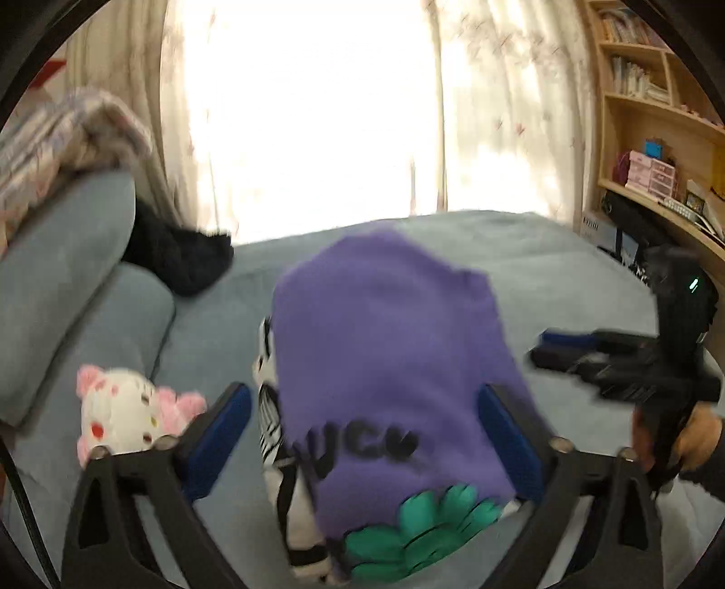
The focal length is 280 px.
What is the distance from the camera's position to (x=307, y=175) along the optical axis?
0.925 meters

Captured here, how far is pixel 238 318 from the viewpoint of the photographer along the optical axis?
0.594 metres

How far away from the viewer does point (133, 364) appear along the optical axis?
1.230ft

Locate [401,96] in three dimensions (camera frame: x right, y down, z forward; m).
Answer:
(0.143, -0.761, 0.785)

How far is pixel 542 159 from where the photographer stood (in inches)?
37.00

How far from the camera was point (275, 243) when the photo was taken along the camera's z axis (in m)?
0.930

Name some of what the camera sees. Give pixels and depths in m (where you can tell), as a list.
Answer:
- black-and-white garment [272,408]: 0.233 m
- back cushions [59,281]
- folded purple sweatshirt [390,344]: 0.185 m
- black fuzzy garment [182,258]: 0.709 m
- wooden bookshelf [657,132]
- white-and-pink plush cat [126,417]

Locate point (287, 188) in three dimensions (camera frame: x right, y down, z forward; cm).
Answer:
(-27.0, -43.7, 93.4)

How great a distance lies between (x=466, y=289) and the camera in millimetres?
296

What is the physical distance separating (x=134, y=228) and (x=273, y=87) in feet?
2.118

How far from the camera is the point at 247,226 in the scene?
3.184 ft

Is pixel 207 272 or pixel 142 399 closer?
pixel 142 399

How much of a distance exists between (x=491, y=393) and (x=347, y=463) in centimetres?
8.8

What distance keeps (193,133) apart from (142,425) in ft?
3.141

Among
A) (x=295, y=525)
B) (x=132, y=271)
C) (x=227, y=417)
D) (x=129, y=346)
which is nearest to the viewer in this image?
(x=227, y=417)

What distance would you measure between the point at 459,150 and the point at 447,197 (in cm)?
20.8

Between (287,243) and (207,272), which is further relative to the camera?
(287,243)

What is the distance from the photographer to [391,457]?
0.449 feet
